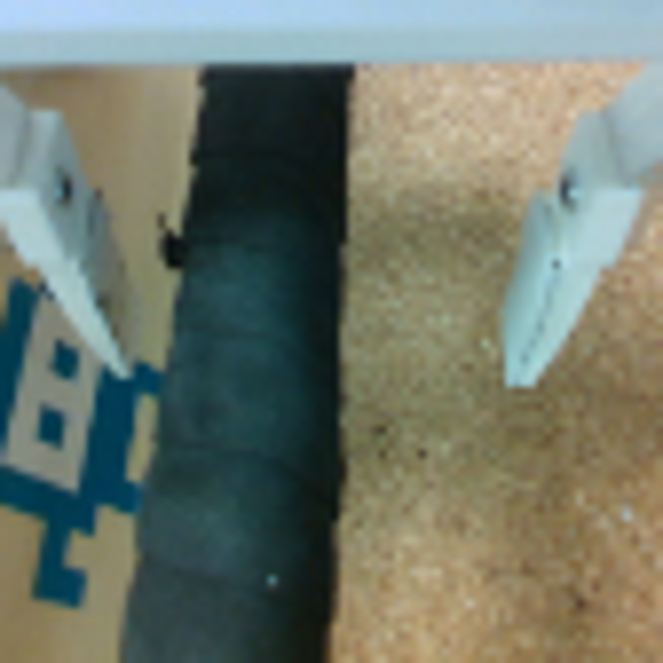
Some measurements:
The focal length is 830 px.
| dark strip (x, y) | (240, 398) |
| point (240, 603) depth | 10.5 cm |
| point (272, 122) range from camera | 13.8 cm |
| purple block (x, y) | Not in this picture |
